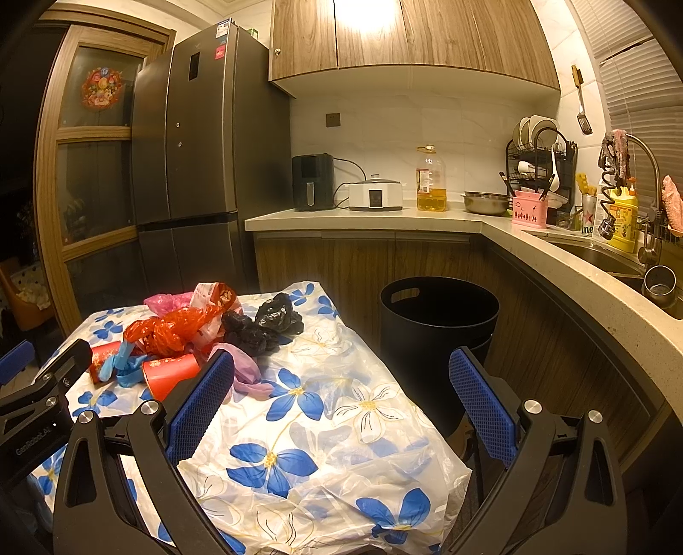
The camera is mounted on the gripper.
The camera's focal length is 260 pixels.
The floral tablecloth @ (324, 427) vs the countertop @ (384, 220): is the first one farther from the camera? Format: JSON
=> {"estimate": false}
Compared with the black bin @ (440, 328), is pixel (217, 271) closer to the camera? Format: JSON
=> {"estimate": false}
Based on this photo, what's the distance between the black bin @ (440, 328) and the countertop @ (384, 220), in centimeters? Round it. Format: JSON
=> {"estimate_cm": 68}
farther from camera: pixel (128, 182) than pixel (427, 340)? Format: JSON
=> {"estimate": true}
